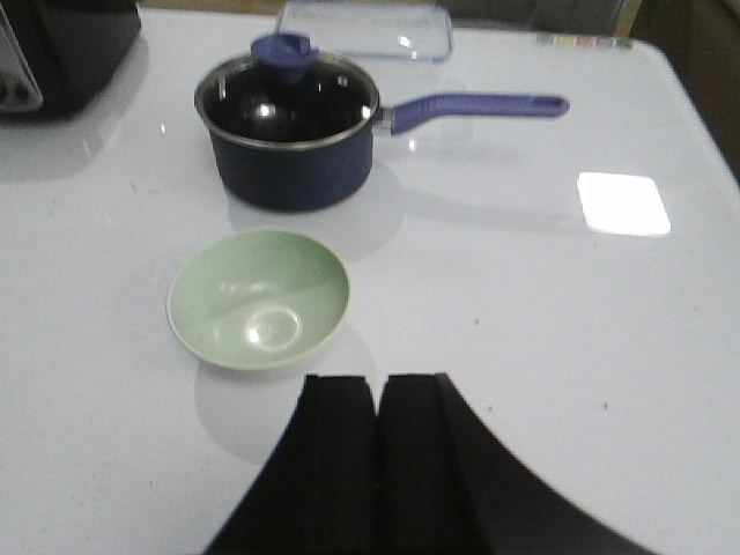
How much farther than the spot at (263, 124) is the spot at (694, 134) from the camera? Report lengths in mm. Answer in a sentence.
The distance from the camera to the spot at (694, 134) exceeds that to the spot at (263, 124) by 136 mm.
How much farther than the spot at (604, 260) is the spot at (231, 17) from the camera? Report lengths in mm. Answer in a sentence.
The distance from the camera to the spot at (231, 17) exceeds that to the spot at (604, 260) by 297 mm.
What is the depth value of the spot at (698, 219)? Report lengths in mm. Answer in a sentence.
In camera coordinates, the spot at (698, 219) has a depth of 592 mm.
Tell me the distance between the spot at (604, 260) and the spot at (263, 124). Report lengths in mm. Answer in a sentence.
The distance from the spot at (604, 260) to the spot at (263, 124) is 355 mm.
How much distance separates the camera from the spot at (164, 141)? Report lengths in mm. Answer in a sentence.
Along the camera's viewing axis, the spot at (164, 141) is 638 mm out.
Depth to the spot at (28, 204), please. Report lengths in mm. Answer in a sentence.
The distance between the lens and the spot at (28, 204) is 561 mm.
